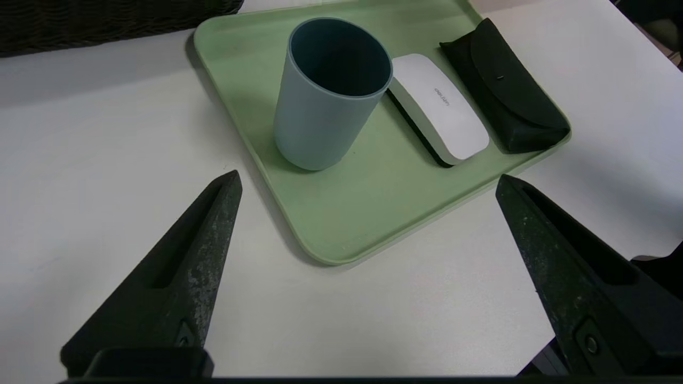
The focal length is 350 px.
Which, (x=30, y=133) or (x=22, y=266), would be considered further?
(x=30, y=133)

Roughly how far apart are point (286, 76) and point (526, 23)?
480 mm

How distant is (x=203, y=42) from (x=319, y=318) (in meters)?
0.272

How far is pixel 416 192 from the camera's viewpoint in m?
0.323

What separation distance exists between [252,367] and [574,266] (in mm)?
207

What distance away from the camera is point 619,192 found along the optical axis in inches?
16.04

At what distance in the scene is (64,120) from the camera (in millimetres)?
262

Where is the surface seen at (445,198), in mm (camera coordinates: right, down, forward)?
(100, 4, 329)

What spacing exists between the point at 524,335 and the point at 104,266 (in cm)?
32.9

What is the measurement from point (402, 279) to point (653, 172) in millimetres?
402

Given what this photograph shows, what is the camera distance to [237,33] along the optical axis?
34.6 cm

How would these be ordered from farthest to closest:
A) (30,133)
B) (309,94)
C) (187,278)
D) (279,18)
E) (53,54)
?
(279,18) > (53,54) > (30,133) > (309,94) > (187,278)

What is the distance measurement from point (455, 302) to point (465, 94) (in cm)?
24.3

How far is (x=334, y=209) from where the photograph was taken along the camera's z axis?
0.291 metres

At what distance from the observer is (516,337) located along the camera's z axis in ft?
0.945

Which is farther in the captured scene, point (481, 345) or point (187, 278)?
point (481, 345)

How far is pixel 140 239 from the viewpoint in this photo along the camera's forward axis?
0.789 ft

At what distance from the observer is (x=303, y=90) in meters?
0.214

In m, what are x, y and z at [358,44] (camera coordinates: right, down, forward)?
(0.012, -0.109, 0.248)

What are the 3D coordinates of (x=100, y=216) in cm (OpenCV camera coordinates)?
(-17.0, 1.5, 24.0)

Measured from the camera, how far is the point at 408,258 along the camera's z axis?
0.960 ft

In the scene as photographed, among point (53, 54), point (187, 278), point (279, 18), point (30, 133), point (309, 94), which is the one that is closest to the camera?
point (187, 278)

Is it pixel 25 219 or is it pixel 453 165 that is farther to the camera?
pixel 453 165
